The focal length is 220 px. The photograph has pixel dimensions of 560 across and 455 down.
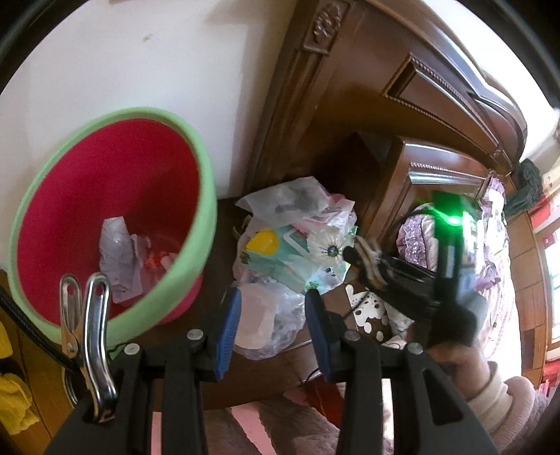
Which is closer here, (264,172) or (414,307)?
(414,307)

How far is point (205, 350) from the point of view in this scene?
7.6 cm

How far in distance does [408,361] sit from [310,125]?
0.29 meters

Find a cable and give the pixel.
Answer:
(354, 308)

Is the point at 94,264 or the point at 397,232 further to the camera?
the point at 397,232

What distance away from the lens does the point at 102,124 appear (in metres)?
0.16

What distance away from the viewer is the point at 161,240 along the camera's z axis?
341mm

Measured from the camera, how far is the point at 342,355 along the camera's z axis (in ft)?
0.24

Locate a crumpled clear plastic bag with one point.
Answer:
(270,315)

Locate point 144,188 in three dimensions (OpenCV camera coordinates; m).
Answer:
(-0.183, -0.073, 0.268)

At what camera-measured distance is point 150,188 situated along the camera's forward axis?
0.888 ft

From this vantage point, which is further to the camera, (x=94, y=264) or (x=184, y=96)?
(x=94, y=264)

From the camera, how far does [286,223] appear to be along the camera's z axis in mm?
329

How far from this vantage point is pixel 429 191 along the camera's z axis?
34.9cm

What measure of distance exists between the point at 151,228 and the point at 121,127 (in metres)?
0.20

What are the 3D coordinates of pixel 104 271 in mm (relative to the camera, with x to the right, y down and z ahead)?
(-270, 53, 273)

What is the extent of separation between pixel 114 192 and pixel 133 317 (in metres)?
0.23

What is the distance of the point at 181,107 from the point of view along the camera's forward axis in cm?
20.9
